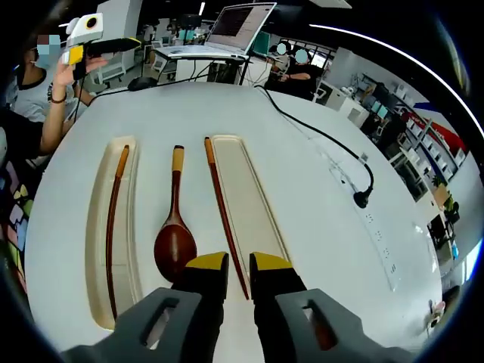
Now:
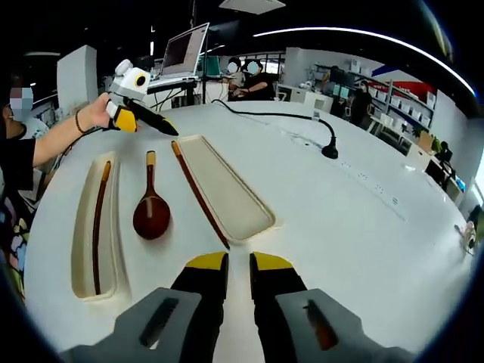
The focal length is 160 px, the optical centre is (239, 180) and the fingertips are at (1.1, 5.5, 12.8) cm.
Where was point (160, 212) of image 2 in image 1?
[186, 251]
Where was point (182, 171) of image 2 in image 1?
[212, 187]
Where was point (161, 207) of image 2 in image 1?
[187, 243]
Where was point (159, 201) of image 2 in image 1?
[185, 233]
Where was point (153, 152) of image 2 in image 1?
[181, 148]
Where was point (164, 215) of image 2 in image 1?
[189, 253]
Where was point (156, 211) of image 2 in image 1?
[181, 249]
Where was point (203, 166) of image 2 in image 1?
[237, 188]
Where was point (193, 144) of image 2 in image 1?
[230, 147]
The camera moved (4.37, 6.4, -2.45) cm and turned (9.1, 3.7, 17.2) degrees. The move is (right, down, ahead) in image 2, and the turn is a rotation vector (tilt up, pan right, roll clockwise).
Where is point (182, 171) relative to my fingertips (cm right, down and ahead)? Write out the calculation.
Match in image 1: (212, 187)
Lens distortion: small
Without the rotation = (212, 187) rotated by (-9.1, -3.7, -17.2) degrees = (208, 222)
Parallax in y = 222 − 171 = 51 px
Pixels from centre = 222 − 180 = 42 px
Depth = (focal length × move down − pixels from centre × move ahead) / parallax = (160 × 6.4 − 42 × (-2.45)) / 51 = (1024 − (-102.9)) / 51 = 1126.9 / 51 = 22.1 cm
Right of the camera ≈ -8.3 cm
Down from the camera ≈ -1.3 cm
Offset = (right, down, depth) − fingertips = (-8.3, -1.3, 22.1) − (1.1, 5.5, 12.8) = (-9.4, -6.8, 9.3) cm
If I closed now, would that point be between the fingertips? no
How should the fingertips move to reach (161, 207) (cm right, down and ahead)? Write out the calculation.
Match in image 1: (187, 243)
Lens distortion: small
Without the rotation = (187, 243) rotated by (-9.1, -3.7, -17.2) degrees = (198, 292)
Parallax in y = 292 − 207 = 85 px
Pixels from centre = 292 − 180 = 112 px
Depth = (focal length × move down − pixels from centre × move ahead) / parallax = (160 × 6.4 − 112 × (-2.45)) / 85 = (1024 − (-274.4)) / 85 = 1298.4 / 85 = 15.3 cm
Right of the camera ≈ -8.3 cm
Down from the camera ≈ 2.8 cm
Offset = (right, down, depth) − fingertips = (-8.3, 2.8, 15.3) − (1.1, 5.5, 12.8) = (-9.4, -2.7, 2.5) cm
If I closed now, would that point be between the fingertips? no
